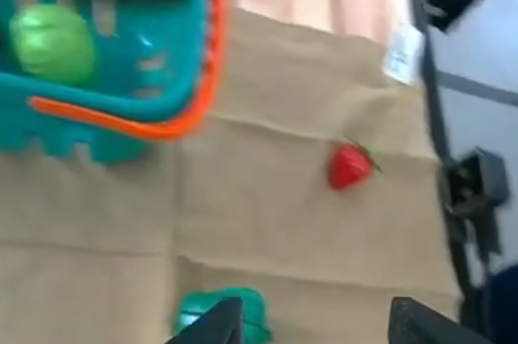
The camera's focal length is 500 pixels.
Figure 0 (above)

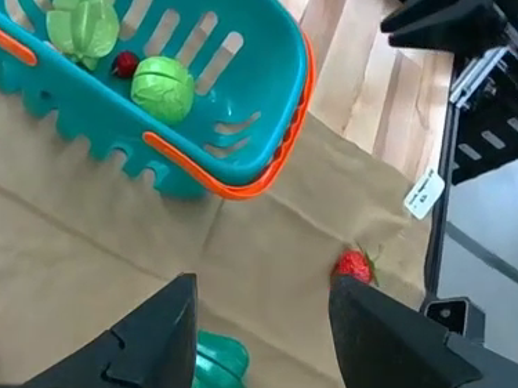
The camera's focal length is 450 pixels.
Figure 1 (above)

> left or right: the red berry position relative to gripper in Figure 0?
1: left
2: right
2: right
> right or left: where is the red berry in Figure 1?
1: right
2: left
2: left
